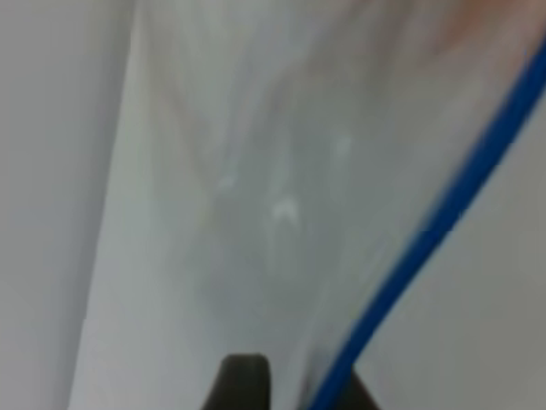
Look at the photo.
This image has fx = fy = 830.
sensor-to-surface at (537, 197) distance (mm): 201
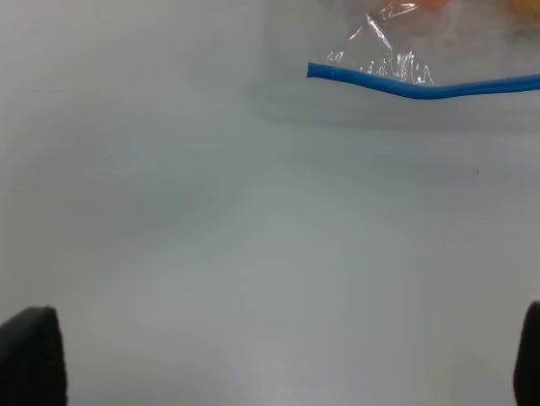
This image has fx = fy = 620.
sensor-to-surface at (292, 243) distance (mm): 438
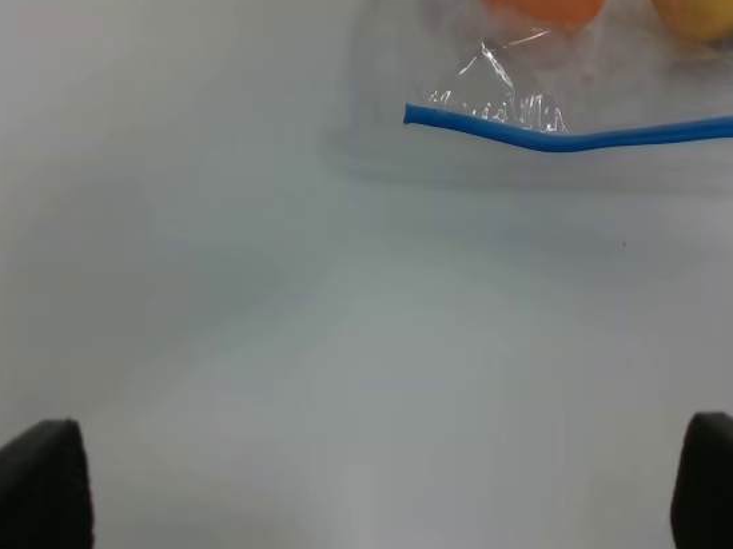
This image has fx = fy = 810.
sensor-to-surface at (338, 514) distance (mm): 381
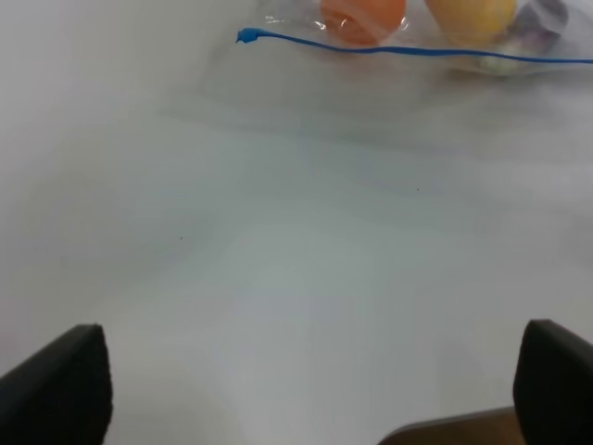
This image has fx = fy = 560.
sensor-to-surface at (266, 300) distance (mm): 423
